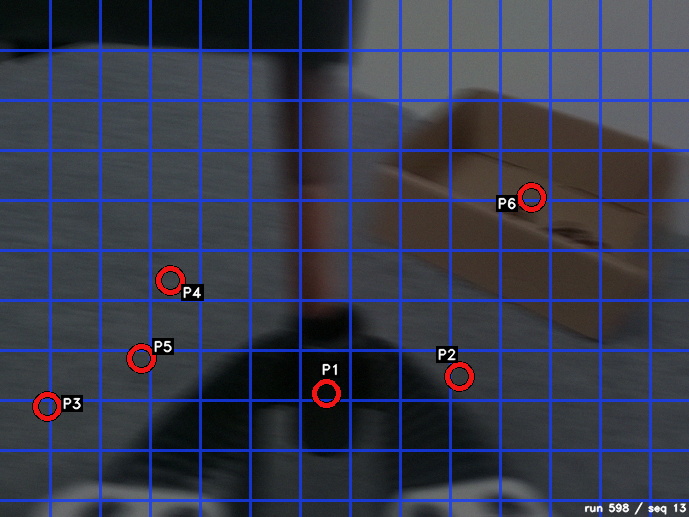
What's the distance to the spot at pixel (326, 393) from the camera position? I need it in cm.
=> 11.9 centimetres
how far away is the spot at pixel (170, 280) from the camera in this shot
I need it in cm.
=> 34.2 centimetres
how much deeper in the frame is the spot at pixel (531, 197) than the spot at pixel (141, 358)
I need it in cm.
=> 16.1 centimetres
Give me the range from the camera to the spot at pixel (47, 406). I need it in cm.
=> 26.9 centimetres
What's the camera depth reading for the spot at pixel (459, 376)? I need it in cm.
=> 30.8 centimetres
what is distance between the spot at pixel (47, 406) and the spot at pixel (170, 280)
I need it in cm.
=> 10.7 centimetres
